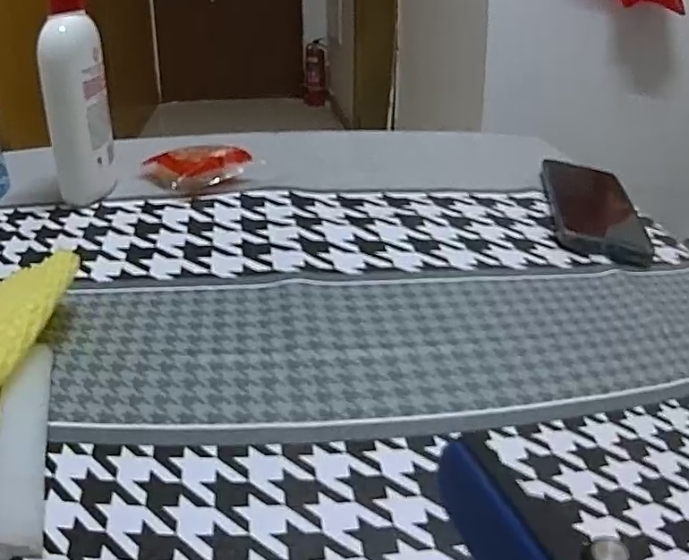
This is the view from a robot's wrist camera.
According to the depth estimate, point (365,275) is 31.4 cm from the camera.
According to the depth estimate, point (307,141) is 51.4 cm from the camera.
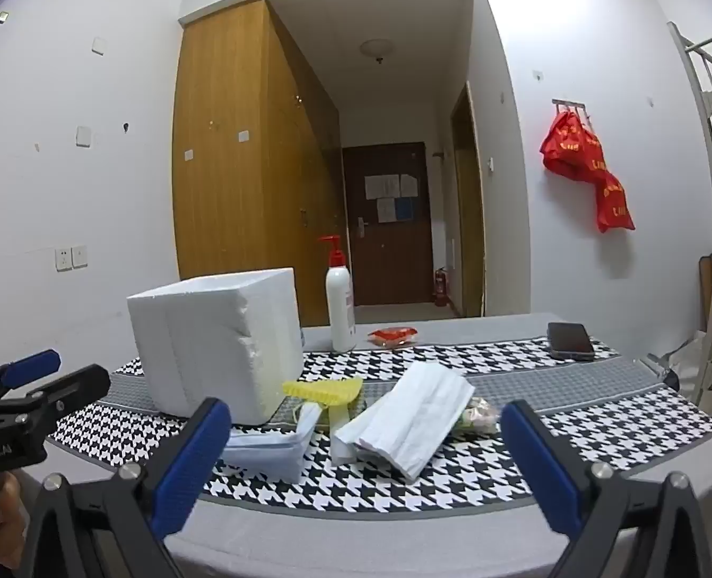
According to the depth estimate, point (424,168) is 380.8 cm from the camera.
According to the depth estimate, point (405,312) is 366.8 cm from the camera.
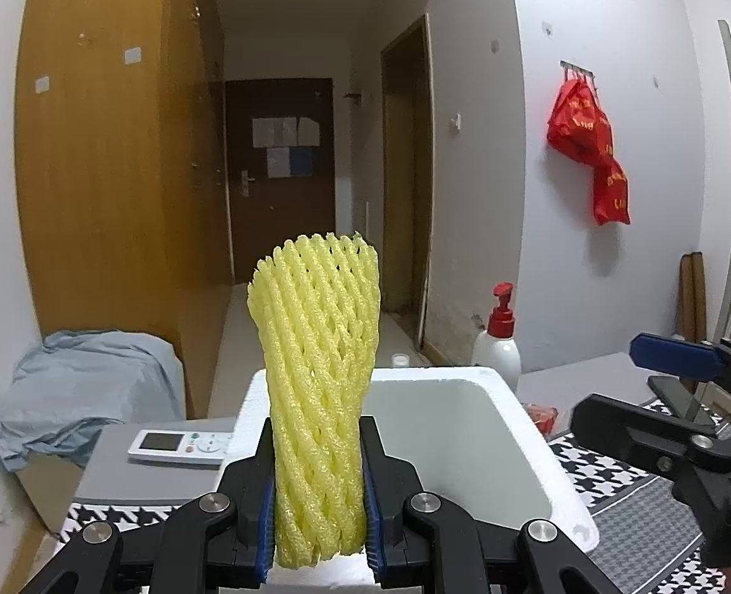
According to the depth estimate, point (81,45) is 85.4 cm from the camera.
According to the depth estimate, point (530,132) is 127.3 cm from the camera.
